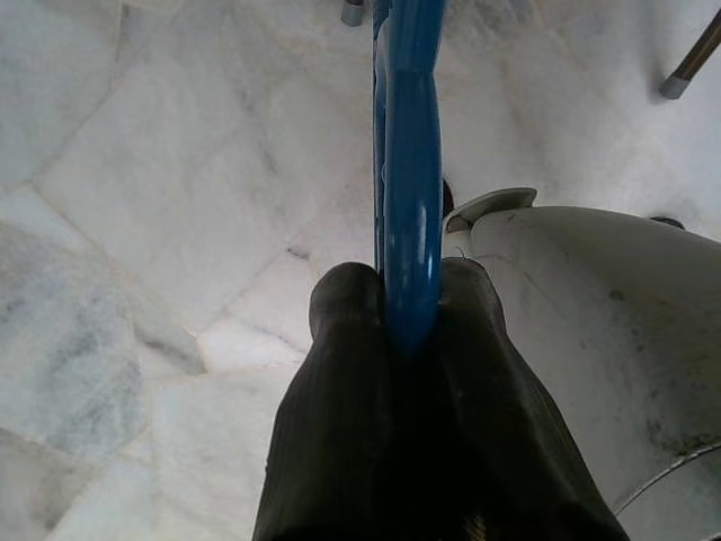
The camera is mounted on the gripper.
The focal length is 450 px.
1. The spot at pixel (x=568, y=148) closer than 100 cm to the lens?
yes
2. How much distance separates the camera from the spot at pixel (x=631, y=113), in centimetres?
56 cm.
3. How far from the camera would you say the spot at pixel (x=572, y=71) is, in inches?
Around 22 in.
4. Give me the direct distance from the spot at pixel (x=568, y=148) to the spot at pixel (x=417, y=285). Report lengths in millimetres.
Somewhere around 586 mm.
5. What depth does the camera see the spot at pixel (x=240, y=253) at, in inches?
That's 25 in.
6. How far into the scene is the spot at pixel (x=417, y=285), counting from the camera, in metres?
Maybe 0.07 m.
